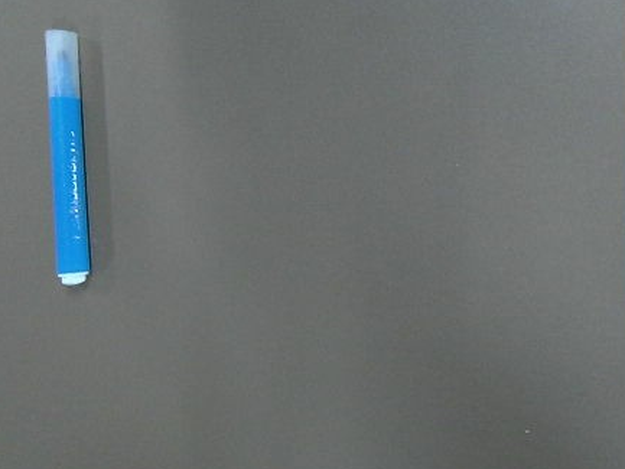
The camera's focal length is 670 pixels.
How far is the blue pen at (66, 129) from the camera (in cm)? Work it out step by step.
True size ≈ 13.4 cm
Edges: (61, 30), (74, 285)
Apparent size = sqrt((74 - 61)^2 + (285 - 30)^2) = 255 px
Distance from the camera = focal length * true size / apparent size = 670 * 13.4 / 255 = 35.2 cm
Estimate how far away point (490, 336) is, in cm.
33.2
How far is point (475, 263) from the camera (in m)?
0.333
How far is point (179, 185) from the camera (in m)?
0.352
